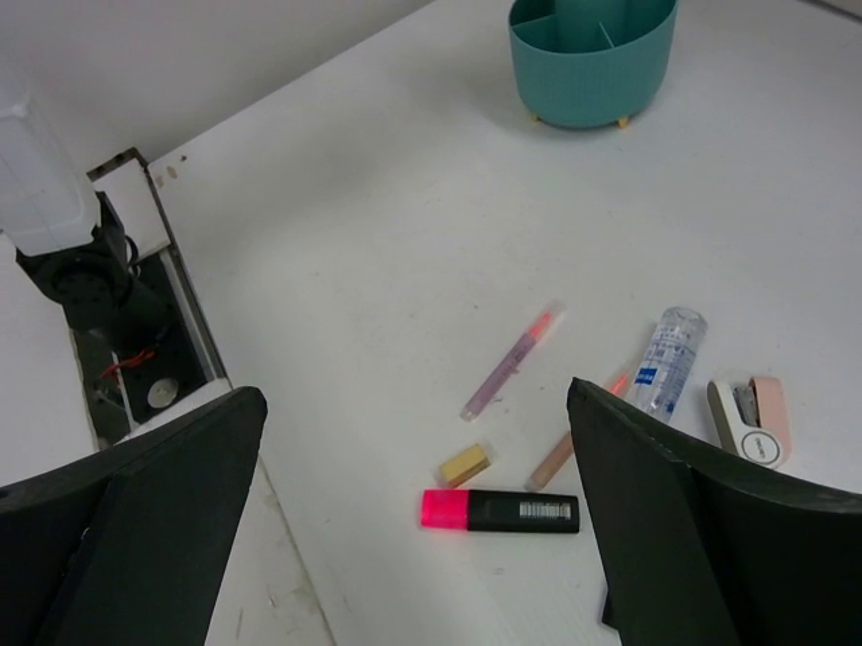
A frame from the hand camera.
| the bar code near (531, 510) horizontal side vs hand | right |
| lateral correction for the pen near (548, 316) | right |
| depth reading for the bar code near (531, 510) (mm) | 345 |
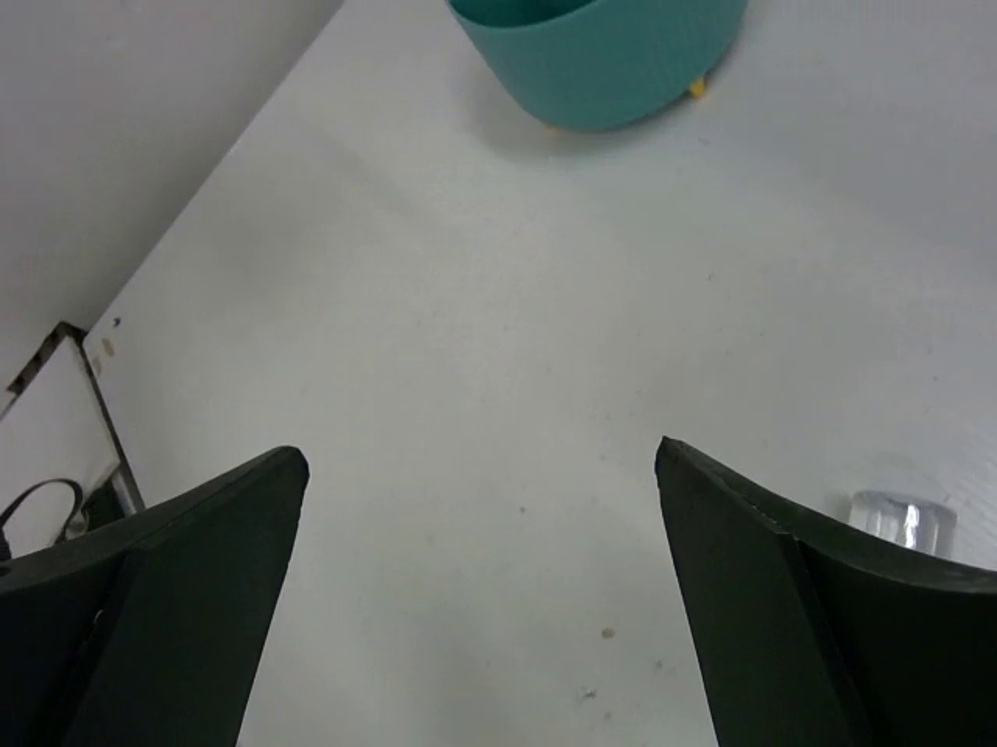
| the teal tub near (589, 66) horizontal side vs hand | right |
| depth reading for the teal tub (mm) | 294 |
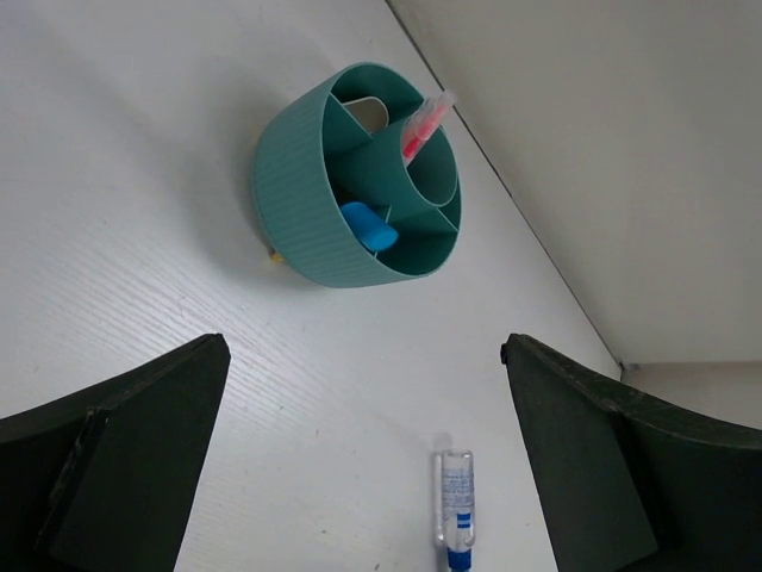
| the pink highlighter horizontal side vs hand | right |
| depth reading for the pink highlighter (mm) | 262 |
